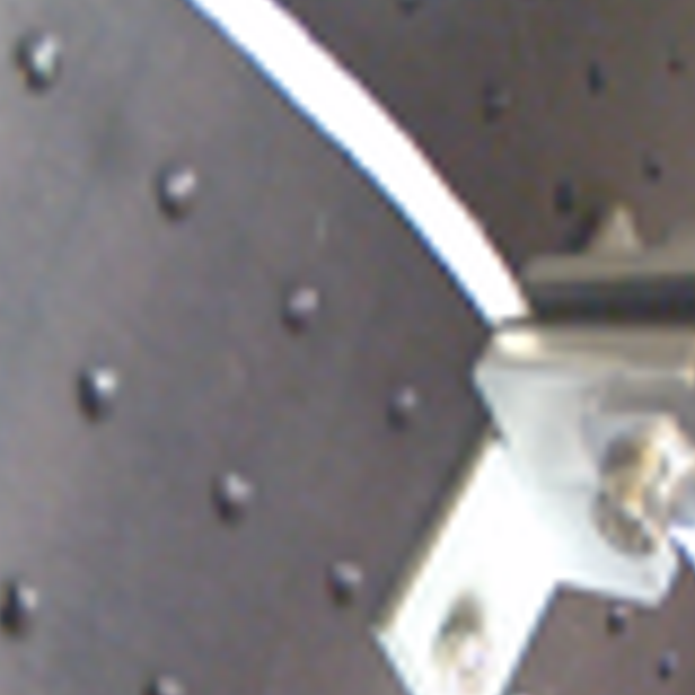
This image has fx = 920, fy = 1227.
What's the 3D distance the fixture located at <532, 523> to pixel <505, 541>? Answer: 0.7 centimetres
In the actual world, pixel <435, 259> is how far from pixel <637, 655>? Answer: 9.1 centimetres
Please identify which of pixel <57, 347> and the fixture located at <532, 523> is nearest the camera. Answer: Pixel <57, 347>
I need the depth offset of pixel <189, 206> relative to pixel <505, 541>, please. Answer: -3.5 centimetres
